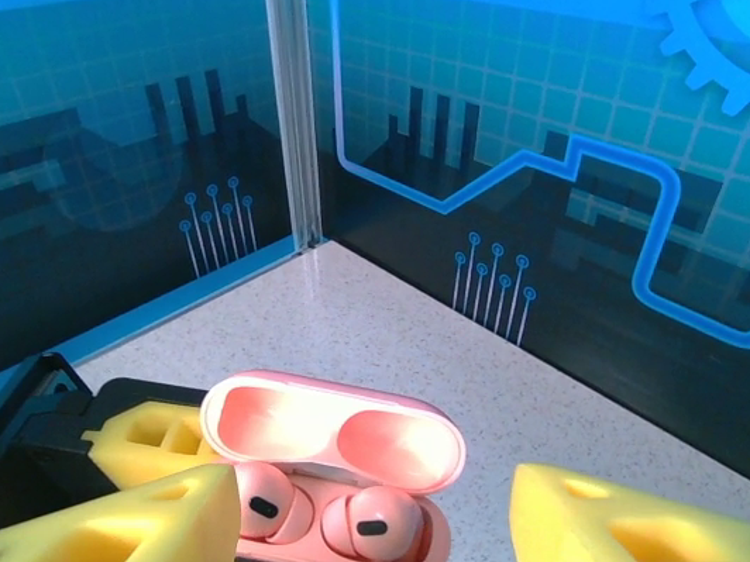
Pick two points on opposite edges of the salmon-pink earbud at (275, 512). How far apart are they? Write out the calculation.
True span ≈ 1.6 cm
Edges: (271, 464), (278, 543)
Span in pixels = sqrt((278 - 271)^2 + (543 - 464)^2) = 79 px
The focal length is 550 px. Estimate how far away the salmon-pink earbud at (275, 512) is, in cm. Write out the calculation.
Distance = focal length * true span / span in pixels = 550 * 1.6 / 79 = 11.1 cm
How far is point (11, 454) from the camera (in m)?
0.138
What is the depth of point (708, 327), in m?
0.539
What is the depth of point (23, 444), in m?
0.137
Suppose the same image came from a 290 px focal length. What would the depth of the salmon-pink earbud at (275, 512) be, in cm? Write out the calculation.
Distance = focal length * true span / span in pixels = 290 * 1.6 / 79 = 5.9 cm
